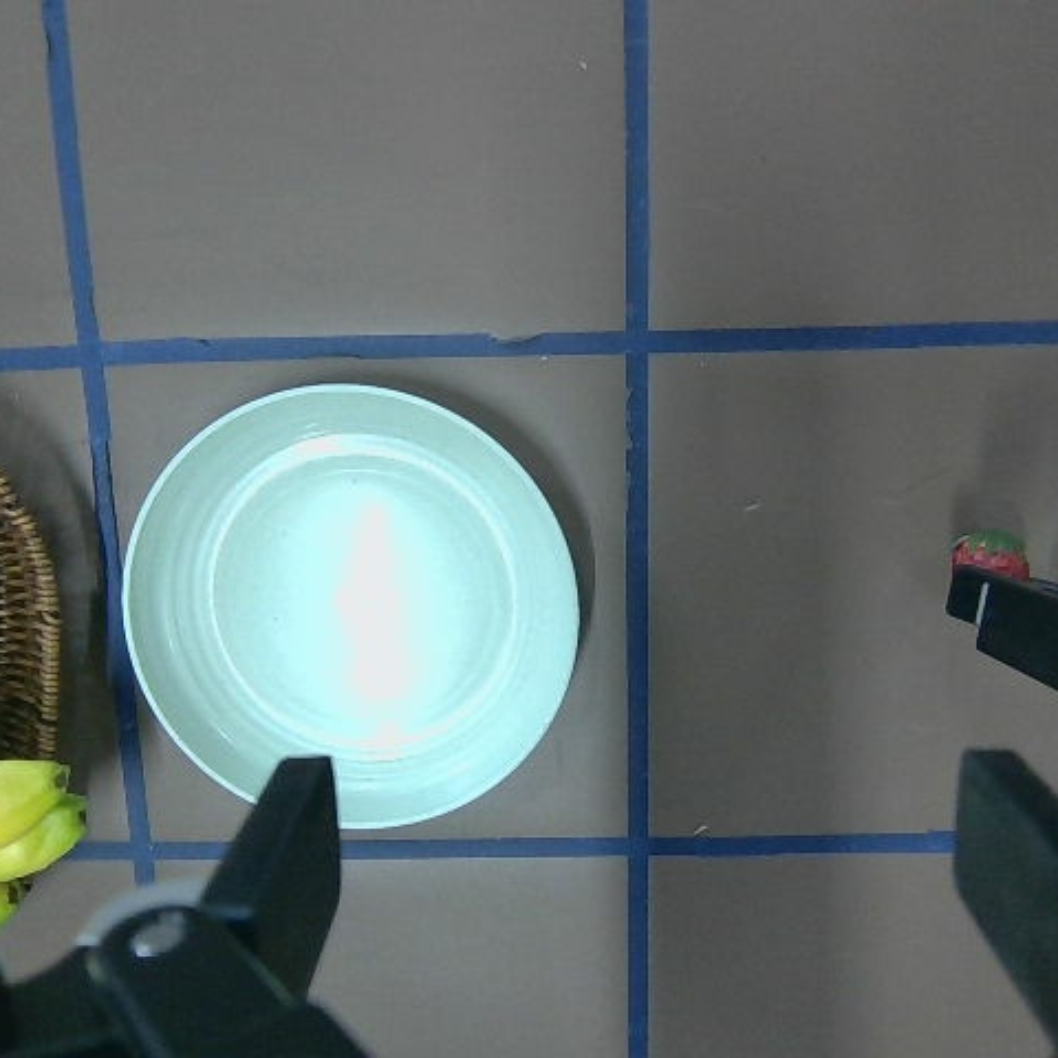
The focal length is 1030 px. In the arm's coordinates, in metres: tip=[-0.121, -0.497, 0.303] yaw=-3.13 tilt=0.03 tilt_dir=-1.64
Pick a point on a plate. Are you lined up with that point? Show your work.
Plate: at (349, 589)
Going straight down, the gripper lands at: (610, 495)
Gap right in the image ≈ -0.117 m
Gap up in the image ≈ -0.040 m
Image right, in the arm's axes = (cos(yaw), sin(yaw)) = (cos(-3.13), sin(-3.13)) = (-1.000, -0.012)
Image up, in the arm's axes = (-sin(yaw), cos(yaw)) = (0.012, -1.000)
Move = gap right × image right + gap up × image up = -0.117 × (-1.000, -0.012) + (-0.040) × (0.012, -1.000) = (0.117, 0.041) m
Goal = tip + move = (-0.121, -0.497) + (0.117, 0.041) = (-0.004, -0.456) m
Distance to move = √(0.117² + 0.041²) = 0.124 m
Lined up (within 0.02 m)? 0.124 ≥ 0.02, so no
